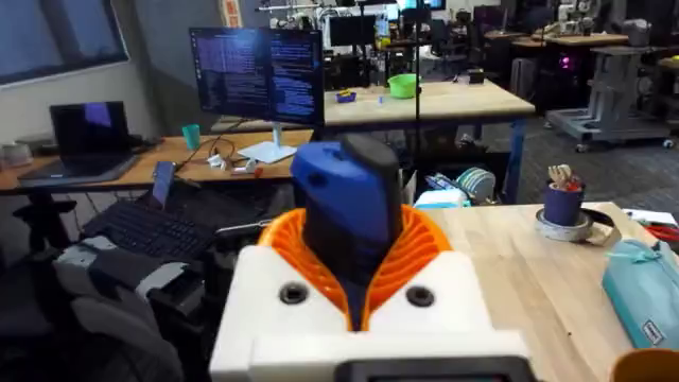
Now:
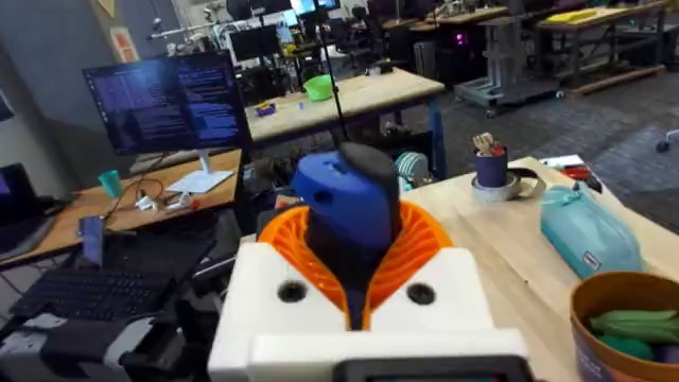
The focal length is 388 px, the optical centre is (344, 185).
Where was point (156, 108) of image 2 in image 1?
[244, 75]
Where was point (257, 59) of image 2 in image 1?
[350, 47]
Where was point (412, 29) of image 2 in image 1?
[515, 43]
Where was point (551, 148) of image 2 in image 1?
[641, 199]
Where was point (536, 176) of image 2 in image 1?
[612, 224]
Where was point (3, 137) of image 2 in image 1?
[115, 76]
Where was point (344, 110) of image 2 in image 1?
[422, 113]
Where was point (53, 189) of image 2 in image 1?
[143, 130]
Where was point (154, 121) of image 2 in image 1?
[240, 87]
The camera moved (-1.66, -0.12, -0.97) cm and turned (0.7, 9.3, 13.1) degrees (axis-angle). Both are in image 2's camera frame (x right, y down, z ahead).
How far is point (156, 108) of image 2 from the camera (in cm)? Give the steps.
In image 1: (244, 75)
Lens distortion: small
With the camera's turn undone = (244, 75) rotated by (-0.7, -9.3, -13.1) degrees = (150, 108)
Parallax in x = 150 − 156 = -6 px, too small to triangulate
Estimated depth ≈ 151.6 cm
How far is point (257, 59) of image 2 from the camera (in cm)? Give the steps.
In image 1: (350, 47)
Lens distortion: small
With the camera's turn undone = (350, 47) rotated by (-0.7, -9.3, -13.1) degrees = (256, 59)
Parallax in x = 256 − 257 = -1 px, too small to triangulate
Estimated depth ≈ 400.1 cm
